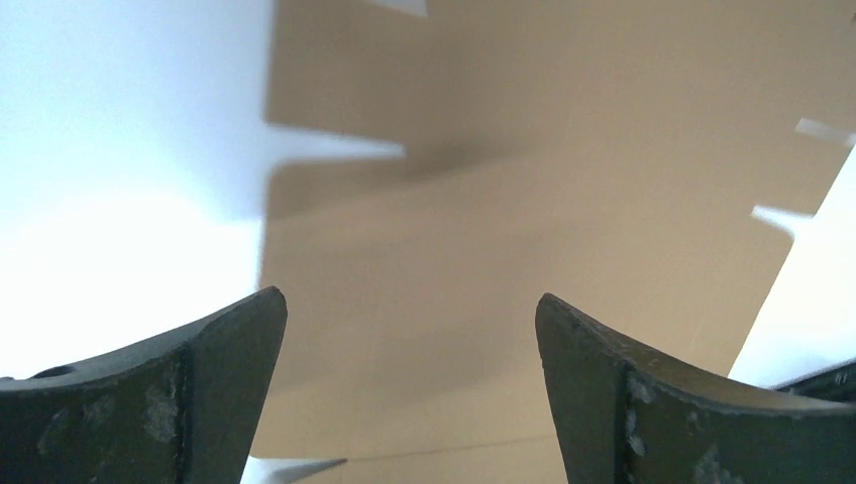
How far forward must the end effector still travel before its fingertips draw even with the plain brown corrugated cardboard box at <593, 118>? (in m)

0.109

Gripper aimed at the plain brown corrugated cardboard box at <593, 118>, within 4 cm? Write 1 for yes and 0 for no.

0

